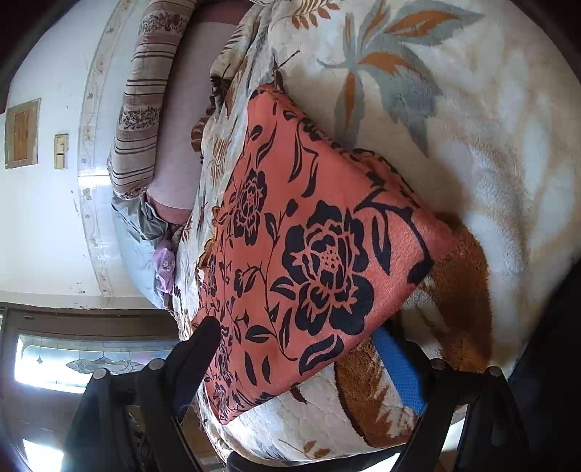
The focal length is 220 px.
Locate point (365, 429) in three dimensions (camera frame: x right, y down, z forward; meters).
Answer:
(0.051, 0.124, 0.118)

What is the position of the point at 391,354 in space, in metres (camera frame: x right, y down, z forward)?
(0.043, 0.044, 0.086)

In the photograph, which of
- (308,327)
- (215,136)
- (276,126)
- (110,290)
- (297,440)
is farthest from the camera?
(110,290)

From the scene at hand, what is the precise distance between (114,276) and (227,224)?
1.329 meters

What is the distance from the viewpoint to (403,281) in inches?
2.91

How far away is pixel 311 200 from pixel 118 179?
2.188 ft

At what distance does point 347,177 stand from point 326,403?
0.156 metres

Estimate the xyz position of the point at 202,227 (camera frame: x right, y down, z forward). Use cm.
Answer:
(-22.7, -7.0, 51.5)

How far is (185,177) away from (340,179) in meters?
0.674

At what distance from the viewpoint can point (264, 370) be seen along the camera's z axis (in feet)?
0.525

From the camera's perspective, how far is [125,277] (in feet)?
3.647

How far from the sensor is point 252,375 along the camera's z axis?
0.177 meters

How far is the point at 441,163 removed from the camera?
0.075 meters

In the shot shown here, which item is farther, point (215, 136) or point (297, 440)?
point (215, 136)

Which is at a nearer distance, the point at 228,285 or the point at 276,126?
the point at 276,126

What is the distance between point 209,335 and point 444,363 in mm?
104

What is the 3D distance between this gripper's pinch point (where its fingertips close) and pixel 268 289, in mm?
38

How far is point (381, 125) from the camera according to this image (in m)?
0.102

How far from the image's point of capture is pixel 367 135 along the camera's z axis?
112 millimetres

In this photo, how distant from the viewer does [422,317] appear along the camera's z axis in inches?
3.66

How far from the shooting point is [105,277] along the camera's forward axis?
1031 millimetres

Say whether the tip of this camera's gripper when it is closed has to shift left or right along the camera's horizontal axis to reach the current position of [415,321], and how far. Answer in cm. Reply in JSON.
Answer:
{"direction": "right", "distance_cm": 5.9}

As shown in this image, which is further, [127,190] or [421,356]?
[127,190]

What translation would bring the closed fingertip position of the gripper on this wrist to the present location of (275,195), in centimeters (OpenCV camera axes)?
(-1.4, -8.0, 2.7)

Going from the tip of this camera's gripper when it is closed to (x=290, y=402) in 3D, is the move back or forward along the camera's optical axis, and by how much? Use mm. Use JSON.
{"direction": "forward", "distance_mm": 49}

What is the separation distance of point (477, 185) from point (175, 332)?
1570 millimetres

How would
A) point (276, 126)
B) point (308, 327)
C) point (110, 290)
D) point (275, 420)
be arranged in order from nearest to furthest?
point (308, 327) < point (276, 126) < point (275, 420) < point (110, 290)
